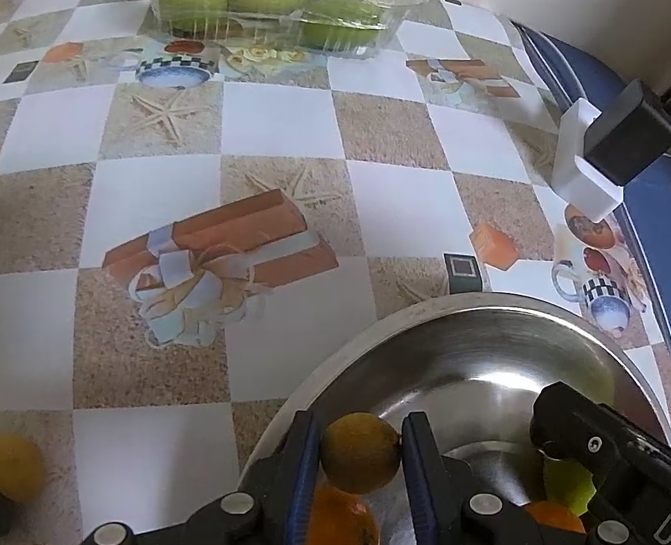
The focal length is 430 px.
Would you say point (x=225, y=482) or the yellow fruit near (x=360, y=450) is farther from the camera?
I'd go with point (x=225, y=482).
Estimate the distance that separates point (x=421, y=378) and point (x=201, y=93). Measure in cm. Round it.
Approximately 19 cm.
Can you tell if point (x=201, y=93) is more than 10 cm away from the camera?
Yes.
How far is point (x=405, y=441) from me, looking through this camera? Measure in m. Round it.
It's about 0.10 m away.
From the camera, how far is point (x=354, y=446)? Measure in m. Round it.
Estimated at 0.11 m.
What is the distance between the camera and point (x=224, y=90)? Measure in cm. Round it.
Estimated at 23 cm.
